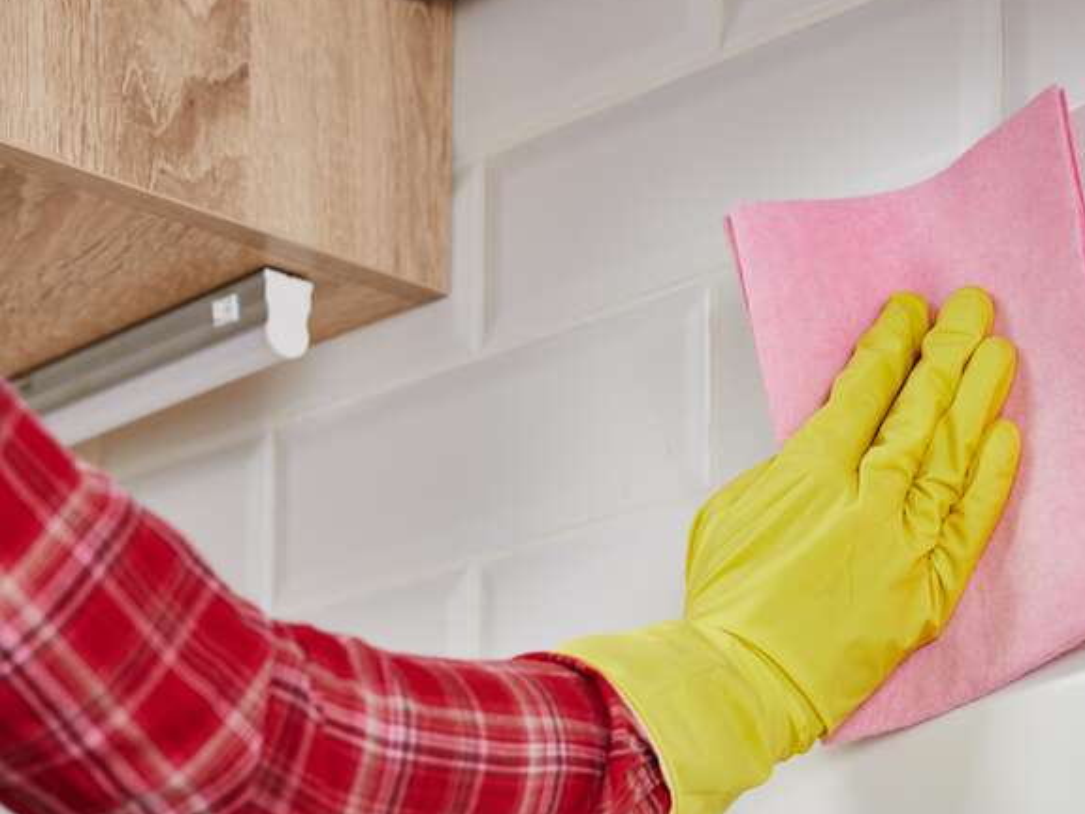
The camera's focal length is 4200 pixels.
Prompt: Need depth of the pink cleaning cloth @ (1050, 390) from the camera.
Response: 1618 millimeters

